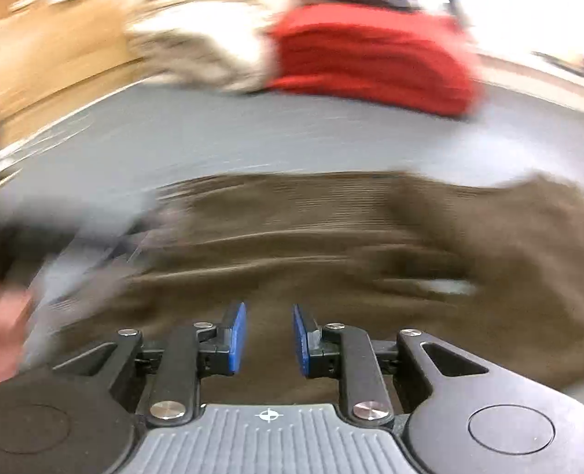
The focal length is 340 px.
- Please report the distance between the lens and point (13, 83). A rough figure will do. Tell me briefly.
- I'd say 714 mm.
- Depth to point (249, 372), please. A rough figure will do. Tell me briefly.
- Roughly 291 mm from the viewpoint.
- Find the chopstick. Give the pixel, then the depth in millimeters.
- I'd need a view that shows the chopstick, and this one doesn't.
- Point to a red garment.
- (375, 55)
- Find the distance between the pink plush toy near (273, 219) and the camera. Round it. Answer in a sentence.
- The camera can't see the pink plush toy from here.
